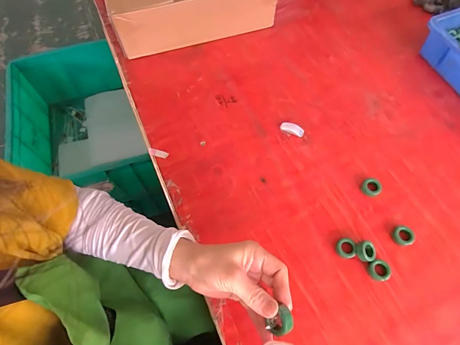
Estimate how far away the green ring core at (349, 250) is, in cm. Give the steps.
Edges: (345, 237), (345, 259)
Real span ≈ 3.3 cm
Span in pixels = 259 - 237 = 22 px
Focal length ≈ 300 px
Distance = focal length * real span / span in pixels = 300 * 3.3 / 22 = 45.0 cm
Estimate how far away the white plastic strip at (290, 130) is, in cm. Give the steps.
Edges: (279, 125), (304, 132)
Real span ≈ 4.9 cm
Span in pixels = sqrt((304 - 279)^2 + (132 - 125)^2) = 26 px
Distance = focal length * real span / span in pixels = 300 * 4.9 / 26 = 56.5 cm
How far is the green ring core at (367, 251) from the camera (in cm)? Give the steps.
Edges: (366, 240), (366, 262)
Real span ≈ 3.3 cm
Span in pixels = 262 - 240 = 22 px
Distance = focal length * real span / span in pixels = 300 * 3.3 / 22 = 45.0 cm
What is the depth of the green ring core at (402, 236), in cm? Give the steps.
Edges: (391, 235), (414, 235)
Real span ≈ 3.6 cm
Span in pixels = 414 - 391 = 23 px
Distance = focal length * real span / span in pixels = 300 * 3.6 / 23 = 47.0 cm
